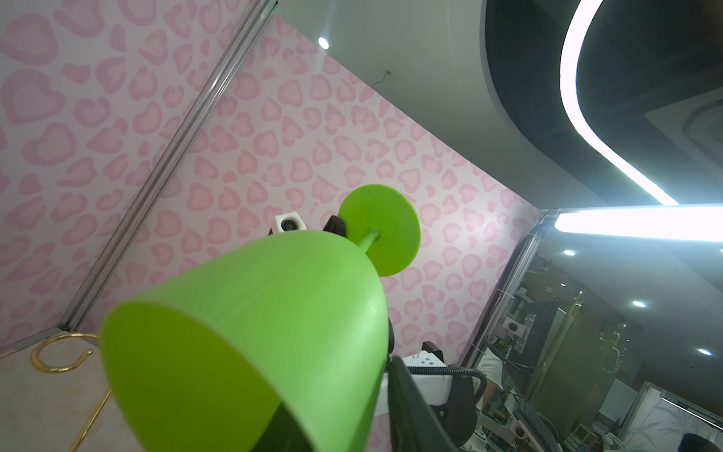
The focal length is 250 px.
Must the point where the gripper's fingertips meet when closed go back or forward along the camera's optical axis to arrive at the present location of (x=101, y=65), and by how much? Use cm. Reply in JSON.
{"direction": "forward", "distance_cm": 32.3}

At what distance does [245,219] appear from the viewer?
2.348ft

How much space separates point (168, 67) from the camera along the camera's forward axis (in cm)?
53.5

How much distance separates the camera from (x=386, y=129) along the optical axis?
775 millimetres

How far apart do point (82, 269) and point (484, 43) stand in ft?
7.422

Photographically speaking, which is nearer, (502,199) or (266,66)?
(266,66)

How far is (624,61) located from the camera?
1546 millimetres

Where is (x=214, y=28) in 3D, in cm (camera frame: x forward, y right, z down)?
(59.3, -32.2, -43.5)

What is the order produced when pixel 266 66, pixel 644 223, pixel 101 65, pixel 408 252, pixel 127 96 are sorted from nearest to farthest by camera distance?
1. pixel 408 252
2. pixel 101 65
3. pixel 127 96
4. pixel 644 223
5. pixel 266 66

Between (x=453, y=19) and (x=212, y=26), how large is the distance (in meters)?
1.662

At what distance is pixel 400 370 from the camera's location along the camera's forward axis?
8.2 centimetres

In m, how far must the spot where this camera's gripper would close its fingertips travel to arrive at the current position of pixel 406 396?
0.029

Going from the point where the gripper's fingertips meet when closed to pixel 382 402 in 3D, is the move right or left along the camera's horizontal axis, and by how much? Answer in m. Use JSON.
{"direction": "right", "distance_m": 0.039}

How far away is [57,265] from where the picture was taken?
53.2 cm

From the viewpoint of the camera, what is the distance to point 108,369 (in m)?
0.080

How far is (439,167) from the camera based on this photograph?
31.60 inches

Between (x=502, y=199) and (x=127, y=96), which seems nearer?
(x=127, y=96)

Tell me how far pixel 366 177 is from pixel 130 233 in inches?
25.41

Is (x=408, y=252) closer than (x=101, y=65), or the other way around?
(x=408, y=252)

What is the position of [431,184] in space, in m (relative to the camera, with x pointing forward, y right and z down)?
(0.800, 0.253, -0.125)

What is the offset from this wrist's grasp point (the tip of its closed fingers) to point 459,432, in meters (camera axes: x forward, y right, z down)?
(0.282, 0.162, 0.236)

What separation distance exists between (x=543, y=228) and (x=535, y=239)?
0.127 ft

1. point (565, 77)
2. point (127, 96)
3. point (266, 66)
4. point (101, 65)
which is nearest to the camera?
point (101, 65)

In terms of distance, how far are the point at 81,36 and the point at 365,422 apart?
1.958 ft

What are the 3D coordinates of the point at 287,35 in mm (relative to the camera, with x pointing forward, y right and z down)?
(714, -181, -503)

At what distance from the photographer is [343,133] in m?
0.753

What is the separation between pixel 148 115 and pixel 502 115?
95.45 inches
